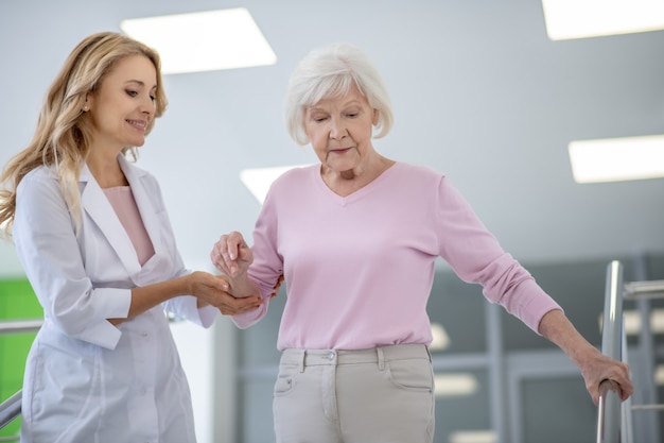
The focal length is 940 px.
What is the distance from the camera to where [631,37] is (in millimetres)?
5496

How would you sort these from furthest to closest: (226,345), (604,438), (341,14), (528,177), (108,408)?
1. (226,345)
2. (528,177)
3. (341,14)
4. (108,408)
5. (604,438)

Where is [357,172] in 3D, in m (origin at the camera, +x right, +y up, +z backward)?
(0.06, 0.12, -2.31)

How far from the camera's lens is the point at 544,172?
302 inches

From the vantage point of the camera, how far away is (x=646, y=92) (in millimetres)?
6246

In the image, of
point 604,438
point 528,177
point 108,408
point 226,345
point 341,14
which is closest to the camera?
point 604,438

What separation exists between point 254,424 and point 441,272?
267 cm

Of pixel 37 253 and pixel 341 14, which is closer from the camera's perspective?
pixel 37 253

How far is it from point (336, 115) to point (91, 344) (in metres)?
0.81

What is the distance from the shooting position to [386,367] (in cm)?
206

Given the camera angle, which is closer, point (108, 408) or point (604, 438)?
point (604, 438)

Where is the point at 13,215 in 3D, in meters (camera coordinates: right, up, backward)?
(-0.83, 0.02, -2.46)

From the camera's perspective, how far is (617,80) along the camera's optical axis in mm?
6078

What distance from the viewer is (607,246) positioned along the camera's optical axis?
966 cm

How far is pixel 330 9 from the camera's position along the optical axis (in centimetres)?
530

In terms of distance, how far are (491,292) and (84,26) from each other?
157 inches

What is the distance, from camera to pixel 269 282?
2.41m

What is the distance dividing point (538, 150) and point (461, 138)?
0.64 metres

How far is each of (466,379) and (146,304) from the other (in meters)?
8.07

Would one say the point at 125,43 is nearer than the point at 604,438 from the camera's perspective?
No

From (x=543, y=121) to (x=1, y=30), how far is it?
3.69 meters

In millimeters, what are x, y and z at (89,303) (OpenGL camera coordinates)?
(-569, -192, -2213)

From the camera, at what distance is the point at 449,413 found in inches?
385
